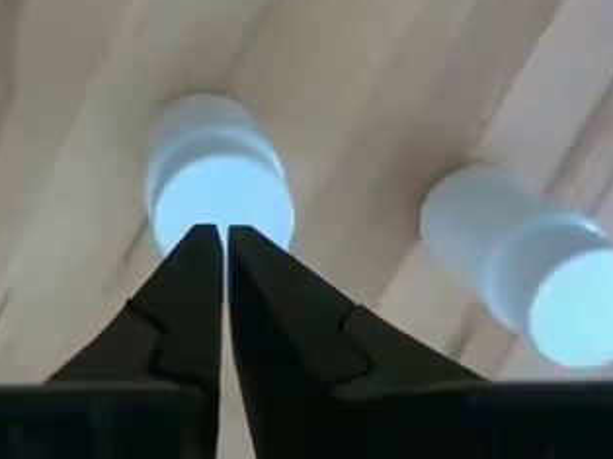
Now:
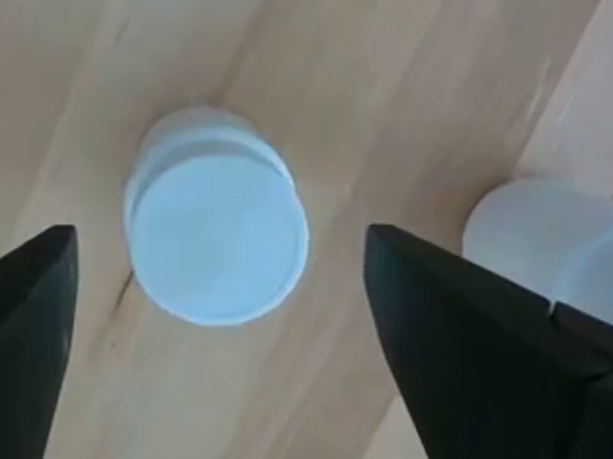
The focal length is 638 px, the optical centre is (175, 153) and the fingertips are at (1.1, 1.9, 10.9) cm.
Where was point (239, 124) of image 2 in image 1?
[240, 118]
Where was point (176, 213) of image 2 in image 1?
[192, 200]
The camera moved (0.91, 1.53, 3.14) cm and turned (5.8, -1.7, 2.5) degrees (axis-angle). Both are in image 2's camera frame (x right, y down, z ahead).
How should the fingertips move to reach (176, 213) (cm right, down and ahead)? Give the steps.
In image 1: (192, 200)
Lens distortion: small
Without the rotation = (192, 200) rotated by (-5.8, 1.7, -2.5) degrees = (215, 265)
Disparity in y = 265 − 213 = 52 px
Pixels from centre = 265 − 153 = 112 px
Depth = (focal length × move down − pixels from centre × move ahead) / disparity = (638 × 1.53 − 112 × 3.14) / 52 = (976.14 − 351.68) / 52 = 624.46 / 52 = 12.0 cm
Right of the camera = (x − centre x) × depth / focal length = (176 − 175) × 12.0 / 638 = 0.0 cm
Down from the camera = (y − centre y) × depth / focal length = (213 − 153) × 12.0 / 638 = 1.1 cm
Offset = (right, down, depth) − fingertips = (0.0, 1.1, 12.0) − (1.1, 1.9, 10.9) = (-1.1, -0.8, 1.1) cm
Between the fingers? maybe
